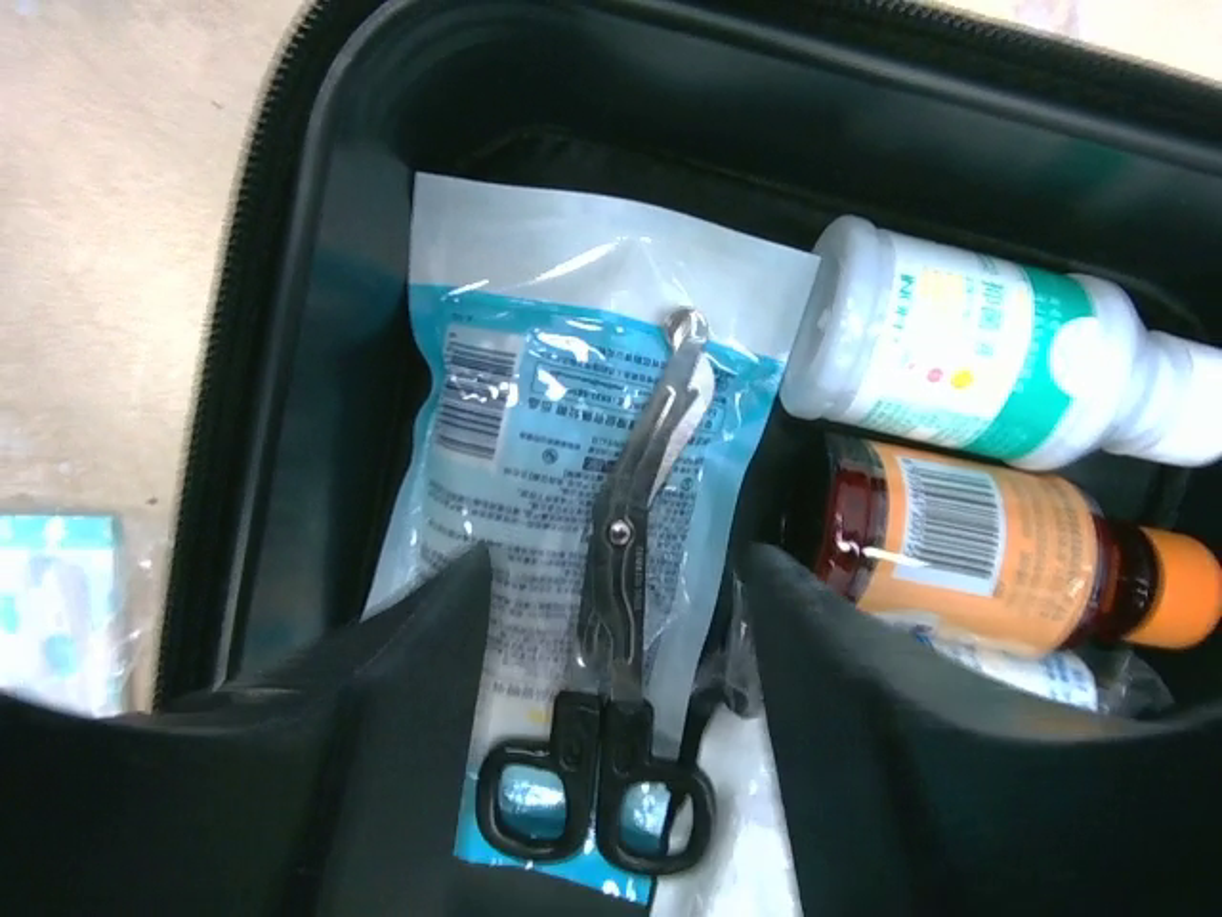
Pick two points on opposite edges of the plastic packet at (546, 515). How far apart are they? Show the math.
Real size ≈ 17.3 cm
Opposite edges: (465, 859), (622, 201)
Apparent size = √((622 − 465)² + (859 − 201)²) = 676 px
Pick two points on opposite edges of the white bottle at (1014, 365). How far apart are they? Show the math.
Real size ≈ 4.1 cm
Opposite edges: (992, 458), (1038, 270)
Apparent size = √((1038 − 992)² + (458 − 270)²) = 194 px
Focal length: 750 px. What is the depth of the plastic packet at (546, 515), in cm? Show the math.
Distance = focal length × real size / apparent size = 750 × 17.3 / 676 = 19.2 cm
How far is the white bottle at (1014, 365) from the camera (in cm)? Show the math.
Distance = focal length × real size / apparent size = 750 × 4.1 / 194 = 15.9 cm
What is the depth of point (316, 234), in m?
0.12
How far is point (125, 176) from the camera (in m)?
0.19
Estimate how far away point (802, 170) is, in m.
0.17
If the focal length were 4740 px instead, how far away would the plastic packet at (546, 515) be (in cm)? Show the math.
Distance = focal length × real size / apparent size = 4740 × 17.3 / 676 = 121.3 cm
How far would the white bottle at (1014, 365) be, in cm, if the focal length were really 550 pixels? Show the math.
Distance = focal length × real size / apparent size = 550 × 4.1 / 194 = 11.6 cm
